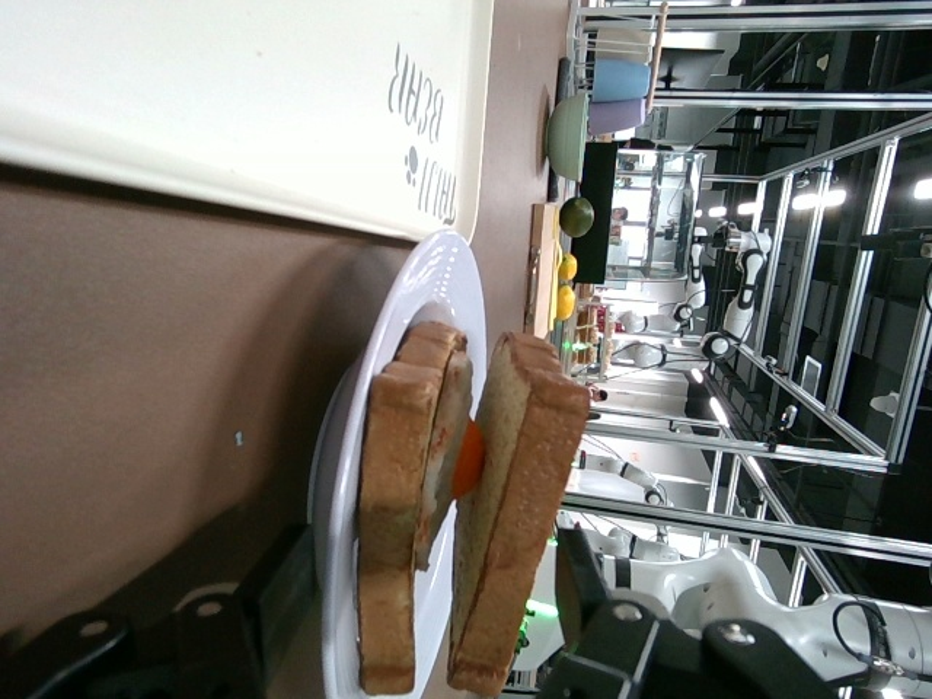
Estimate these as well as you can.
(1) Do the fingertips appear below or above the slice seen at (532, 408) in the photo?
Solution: below
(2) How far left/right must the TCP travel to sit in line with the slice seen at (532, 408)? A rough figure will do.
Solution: 3 cm to the right
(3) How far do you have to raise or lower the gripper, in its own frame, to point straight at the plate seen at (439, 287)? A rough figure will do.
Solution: 8 cm up
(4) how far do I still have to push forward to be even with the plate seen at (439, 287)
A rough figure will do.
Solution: roughly 9 cm
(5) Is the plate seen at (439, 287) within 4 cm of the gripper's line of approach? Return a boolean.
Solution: false
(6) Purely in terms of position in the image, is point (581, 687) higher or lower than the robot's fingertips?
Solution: lower
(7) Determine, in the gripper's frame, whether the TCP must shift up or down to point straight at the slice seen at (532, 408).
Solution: up
